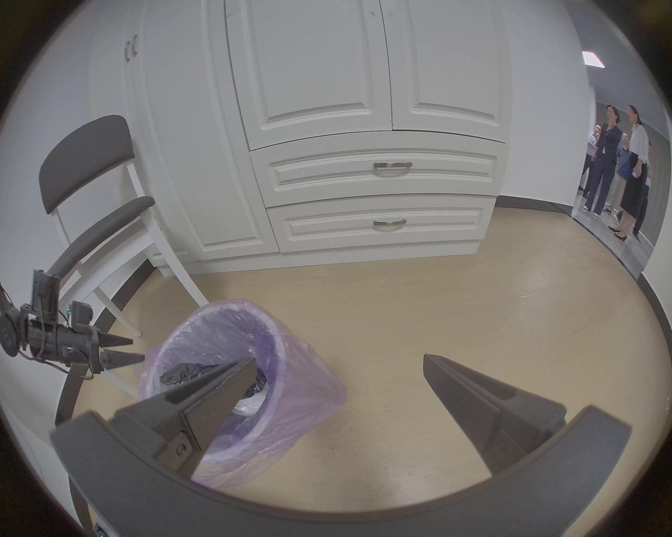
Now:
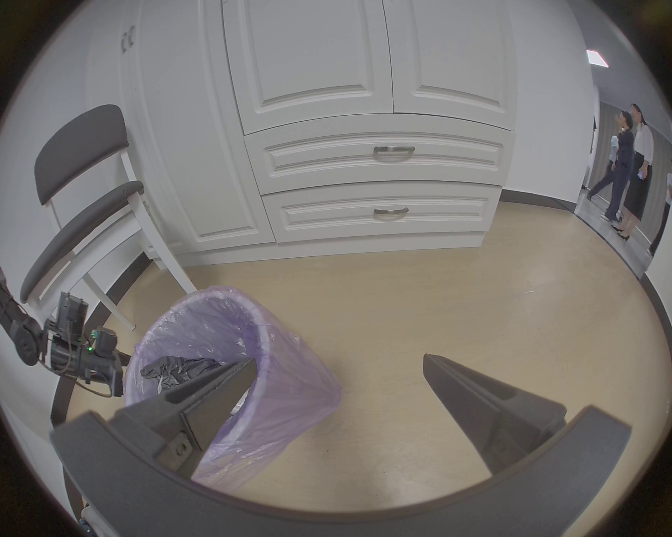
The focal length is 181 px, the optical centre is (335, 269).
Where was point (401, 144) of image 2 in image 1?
[399, 160]
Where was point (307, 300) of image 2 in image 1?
[311, 308]
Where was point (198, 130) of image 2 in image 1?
[204, 145]
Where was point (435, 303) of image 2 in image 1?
[432, 310]
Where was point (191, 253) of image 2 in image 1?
[196, 261]
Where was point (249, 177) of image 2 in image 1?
[254, 190]
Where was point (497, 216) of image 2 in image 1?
[493, 224]
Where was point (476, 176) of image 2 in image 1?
[471, 187]
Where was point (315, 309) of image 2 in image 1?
[319, 317]
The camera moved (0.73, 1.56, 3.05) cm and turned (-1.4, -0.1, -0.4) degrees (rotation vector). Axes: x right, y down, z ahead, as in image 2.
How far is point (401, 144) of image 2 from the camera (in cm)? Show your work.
Match in image 1: (399, 160)
Lens distortion: too large to triangulate
Depth by eye: about 40.4 cm
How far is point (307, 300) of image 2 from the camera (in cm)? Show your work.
Match in image 1: (311, 308)
Lens distortion: small
Without the rotation = (311, 308) rotated by (1.4, 0.1, 0.4) degrees = (311, 303)
Parallax in x = 311 - 307 = 4 px, too small to triangulate
Depth by eye: about 53.0 cm
